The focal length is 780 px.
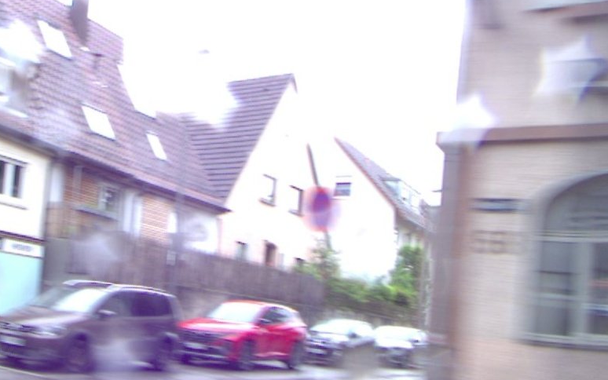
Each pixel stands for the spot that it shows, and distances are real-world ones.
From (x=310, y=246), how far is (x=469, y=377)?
1175 inches

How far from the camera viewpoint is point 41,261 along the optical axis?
20.4 metres

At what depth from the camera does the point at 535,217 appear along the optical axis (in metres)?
8.92

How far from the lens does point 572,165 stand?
349 inches

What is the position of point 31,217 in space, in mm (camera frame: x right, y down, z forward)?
(-7544, 650, 20824)

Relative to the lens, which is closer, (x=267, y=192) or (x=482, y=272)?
(x=482, y=272)

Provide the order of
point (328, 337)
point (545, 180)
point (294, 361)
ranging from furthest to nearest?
point (328, 337) > point (294, 361) > point (545, 180)

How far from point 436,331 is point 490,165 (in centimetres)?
185

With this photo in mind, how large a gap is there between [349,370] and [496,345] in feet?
48.4

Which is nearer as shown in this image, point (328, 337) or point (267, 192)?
point (328, 337)

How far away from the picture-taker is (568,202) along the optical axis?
9110 millimetres

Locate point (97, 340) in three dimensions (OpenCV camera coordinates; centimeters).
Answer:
(-374, 261, 1367)

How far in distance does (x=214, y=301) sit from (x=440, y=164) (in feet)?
48.4

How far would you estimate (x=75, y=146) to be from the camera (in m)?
22.6

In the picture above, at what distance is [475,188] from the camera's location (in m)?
9.15

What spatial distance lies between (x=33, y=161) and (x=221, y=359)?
798cm

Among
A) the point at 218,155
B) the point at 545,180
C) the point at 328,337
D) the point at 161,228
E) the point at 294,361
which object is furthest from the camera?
the point at 218,155

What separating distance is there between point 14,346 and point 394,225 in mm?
35420

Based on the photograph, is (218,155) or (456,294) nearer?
(456,294)

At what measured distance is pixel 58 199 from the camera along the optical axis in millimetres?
21712

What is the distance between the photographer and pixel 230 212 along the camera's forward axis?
29334 millimetres

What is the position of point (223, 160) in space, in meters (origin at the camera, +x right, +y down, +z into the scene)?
(-3.51, -1.24, 33.90)

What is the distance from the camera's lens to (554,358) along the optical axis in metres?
8.51
